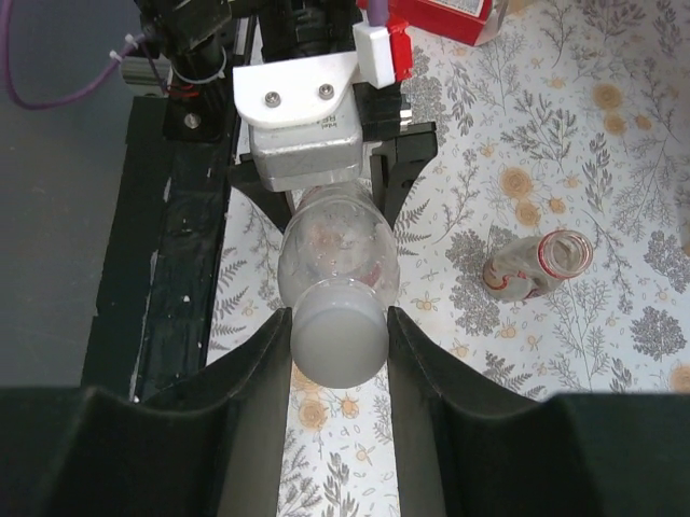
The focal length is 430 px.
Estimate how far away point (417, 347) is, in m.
0.104
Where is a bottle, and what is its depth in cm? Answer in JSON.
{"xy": [530, 268], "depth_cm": 37.4}
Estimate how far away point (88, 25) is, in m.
0.535
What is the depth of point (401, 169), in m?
0.235
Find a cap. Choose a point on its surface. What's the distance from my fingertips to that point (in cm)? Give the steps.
Where the fingertips would meet: pixel (341, 317), depth ≈ 14.9 cm
Cap: pixel (339, 341), depth ≈ 13.6 cm
Ahead = object depth − fingertip depth = 13.6 − 14.9 = -1.3 cm
Right of the fingertips ≈ -0.1 cm
Down from the fingertips ≈ 0.6 cm
Straight-line distance = √(ahead² + right² + down²) = √((-1.3)² + (-0.1)² + 0.6²) = 1.4 cm
